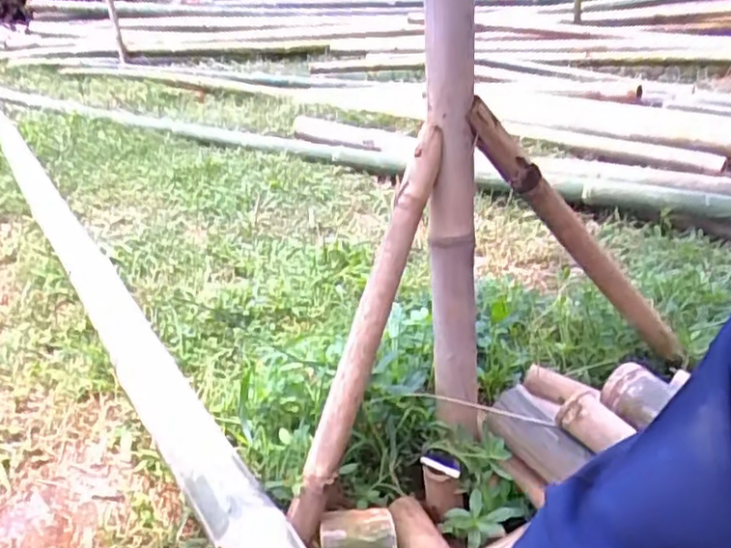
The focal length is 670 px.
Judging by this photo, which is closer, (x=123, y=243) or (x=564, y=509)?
(x=564, y=509)

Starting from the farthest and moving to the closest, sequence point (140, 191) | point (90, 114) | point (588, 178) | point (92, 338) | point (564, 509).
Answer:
point (90, 114)
point (140, 191)
point (588, 178)
point (92, 338)
point (564, 509)

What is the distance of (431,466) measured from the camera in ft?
2.879

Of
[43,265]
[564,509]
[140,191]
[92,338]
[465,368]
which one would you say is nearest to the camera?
[564,509]

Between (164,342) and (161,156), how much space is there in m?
1.206

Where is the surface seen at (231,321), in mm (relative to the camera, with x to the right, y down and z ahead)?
(-231, 82, 1155)

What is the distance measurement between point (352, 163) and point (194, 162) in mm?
500

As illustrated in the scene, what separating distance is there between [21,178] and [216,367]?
120.9cm

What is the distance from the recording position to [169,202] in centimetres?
175.3

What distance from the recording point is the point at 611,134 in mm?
2016

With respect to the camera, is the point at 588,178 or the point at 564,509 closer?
the point at 564,509

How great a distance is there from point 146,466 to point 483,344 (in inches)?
20.51

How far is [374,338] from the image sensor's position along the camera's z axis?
780 mm

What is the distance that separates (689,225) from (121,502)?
1.204 m

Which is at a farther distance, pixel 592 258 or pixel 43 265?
pixel 43 265

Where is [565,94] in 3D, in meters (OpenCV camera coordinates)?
(0.715, -0.644, 2.389)

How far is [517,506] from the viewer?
84.3cm

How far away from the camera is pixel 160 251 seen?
1488 mm

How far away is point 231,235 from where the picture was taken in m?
1.552

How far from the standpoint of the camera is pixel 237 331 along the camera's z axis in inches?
44.87

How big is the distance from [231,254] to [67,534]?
73.2 centimetres

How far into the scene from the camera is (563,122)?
2101 millimetres

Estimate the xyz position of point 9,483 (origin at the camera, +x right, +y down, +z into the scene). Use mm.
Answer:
(-478, 282, 904)
